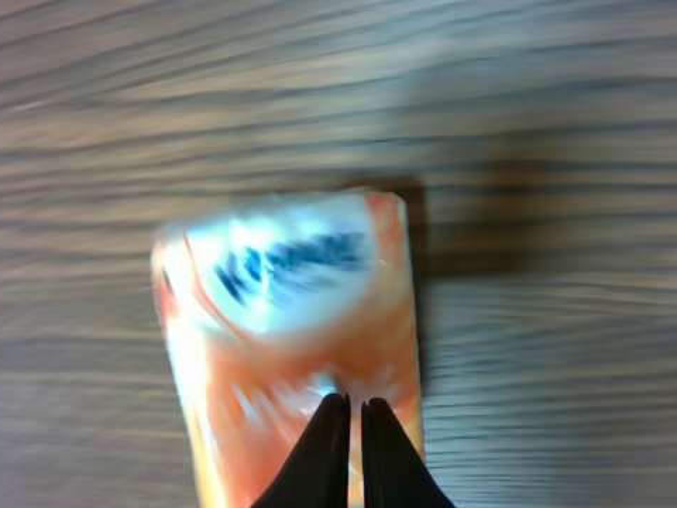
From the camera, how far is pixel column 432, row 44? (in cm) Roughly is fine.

11

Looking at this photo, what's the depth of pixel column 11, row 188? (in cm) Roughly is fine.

14

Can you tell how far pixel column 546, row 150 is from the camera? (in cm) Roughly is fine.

11

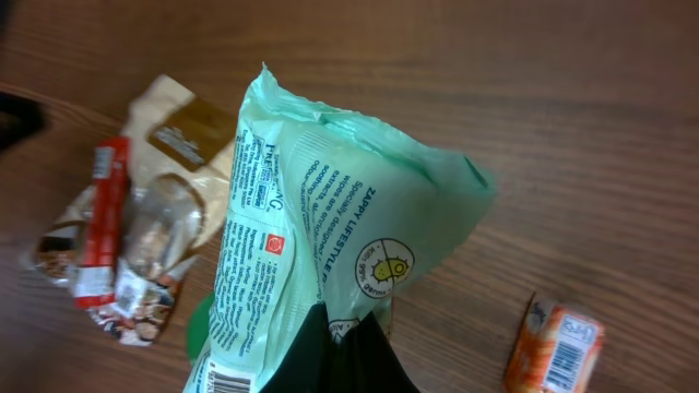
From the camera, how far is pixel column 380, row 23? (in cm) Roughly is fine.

31

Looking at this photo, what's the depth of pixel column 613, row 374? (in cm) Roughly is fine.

24

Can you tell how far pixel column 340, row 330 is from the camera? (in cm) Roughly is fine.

8

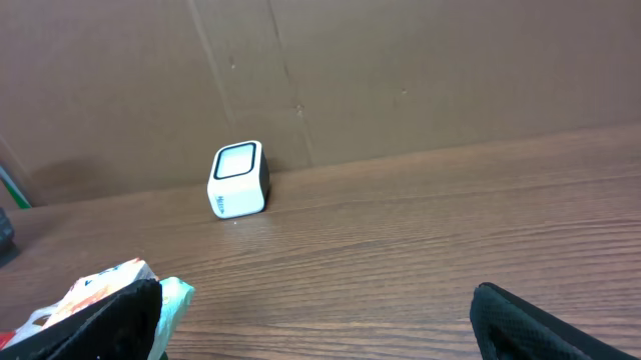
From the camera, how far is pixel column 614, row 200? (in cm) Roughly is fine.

37

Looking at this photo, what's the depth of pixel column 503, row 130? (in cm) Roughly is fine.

56

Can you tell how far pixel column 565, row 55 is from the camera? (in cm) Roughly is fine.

49

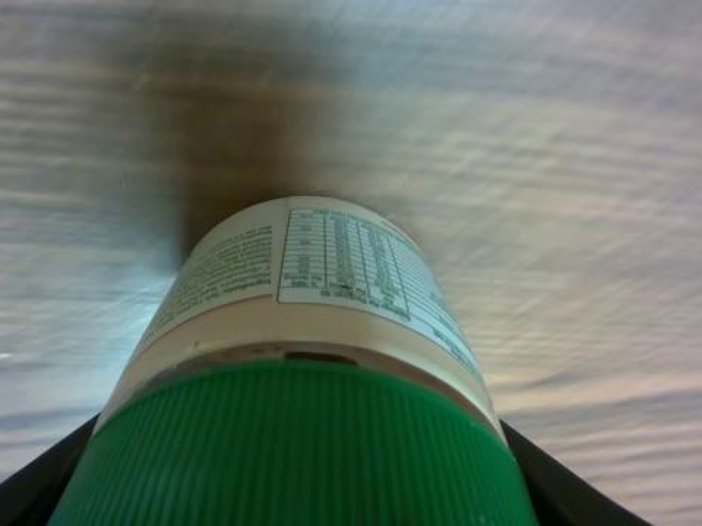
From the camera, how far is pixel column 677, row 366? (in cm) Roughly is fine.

16

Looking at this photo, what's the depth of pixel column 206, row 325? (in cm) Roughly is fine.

7

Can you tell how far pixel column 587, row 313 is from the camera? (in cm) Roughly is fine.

15

